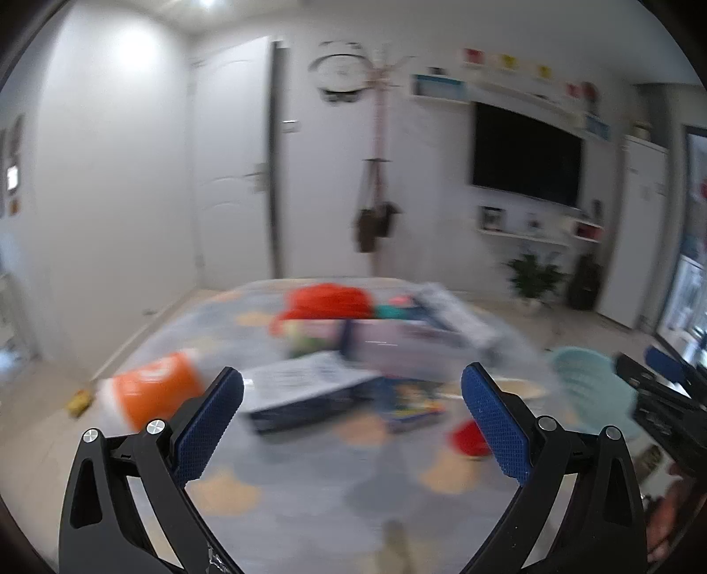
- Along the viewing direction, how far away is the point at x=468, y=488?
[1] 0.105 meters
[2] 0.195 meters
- 2
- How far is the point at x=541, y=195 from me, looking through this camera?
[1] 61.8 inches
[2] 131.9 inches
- 1
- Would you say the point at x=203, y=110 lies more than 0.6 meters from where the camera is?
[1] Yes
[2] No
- 1
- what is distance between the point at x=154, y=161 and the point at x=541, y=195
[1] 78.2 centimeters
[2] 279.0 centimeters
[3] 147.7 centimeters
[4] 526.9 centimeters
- 2
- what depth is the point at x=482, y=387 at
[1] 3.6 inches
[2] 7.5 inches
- 1
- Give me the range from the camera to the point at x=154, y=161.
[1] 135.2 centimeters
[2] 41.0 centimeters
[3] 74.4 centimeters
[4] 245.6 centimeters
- 1
